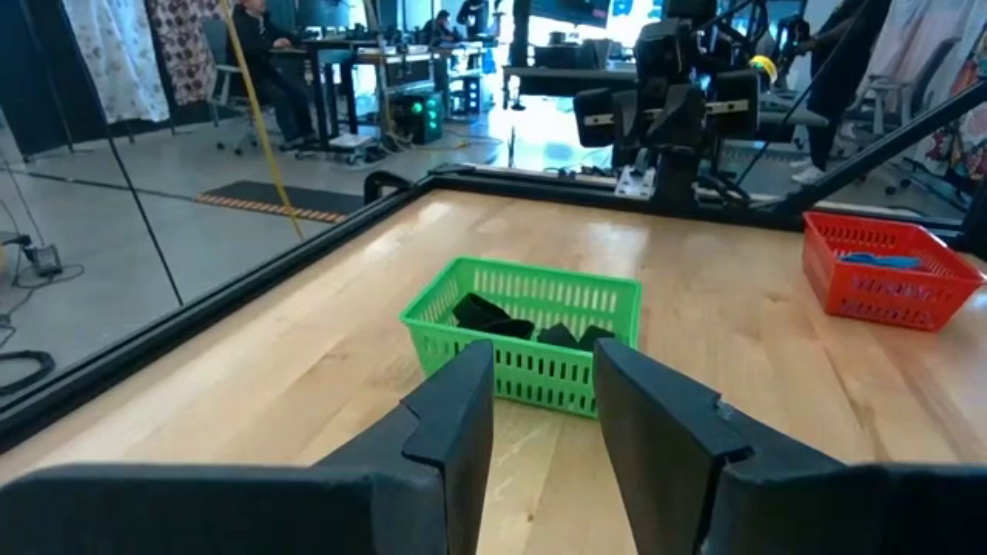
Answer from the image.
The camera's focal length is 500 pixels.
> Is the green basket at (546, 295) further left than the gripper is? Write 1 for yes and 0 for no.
0
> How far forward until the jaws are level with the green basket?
Roughly 27.4 cm.
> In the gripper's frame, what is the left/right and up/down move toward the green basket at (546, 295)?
Right 2.8 cm, down 9.0 cm.
